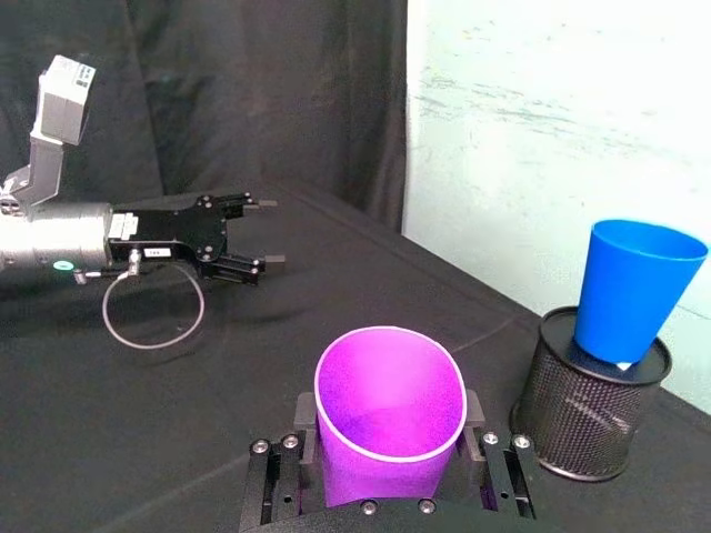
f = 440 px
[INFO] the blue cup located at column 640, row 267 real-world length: 93 millimetres
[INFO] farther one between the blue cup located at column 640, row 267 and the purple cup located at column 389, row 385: the blue cup
